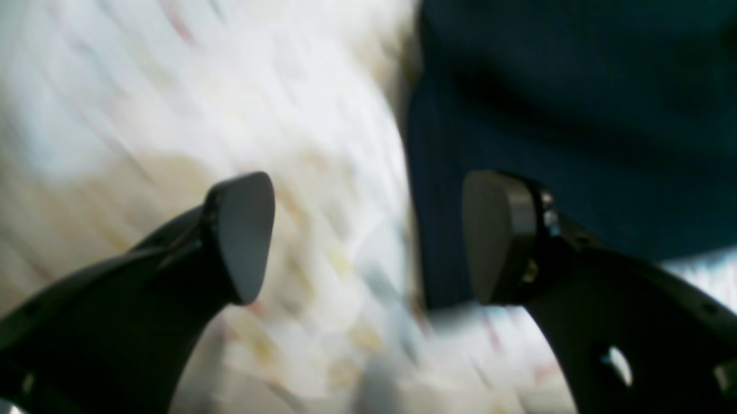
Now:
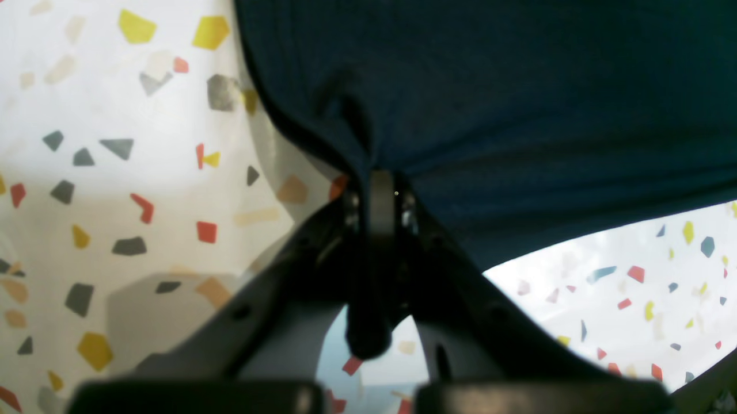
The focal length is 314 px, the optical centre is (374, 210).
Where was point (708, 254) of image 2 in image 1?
out of view
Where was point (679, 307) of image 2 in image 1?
out of view
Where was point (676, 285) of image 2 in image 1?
out of view
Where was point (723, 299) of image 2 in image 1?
out of view
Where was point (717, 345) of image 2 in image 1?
out of view
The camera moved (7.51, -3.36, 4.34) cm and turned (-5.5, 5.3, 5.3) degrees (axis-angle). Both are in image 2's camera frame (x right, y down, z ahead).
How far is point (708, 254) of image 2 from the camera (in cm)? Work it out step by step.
Match in image 1: out of view, so can't triangulate
Depth ≈ 19.3 cm
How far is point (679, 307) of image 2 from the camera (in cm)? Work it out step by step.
Match in image 1: out of view, so can't triangulate
Depth ≈ 19.0 cm
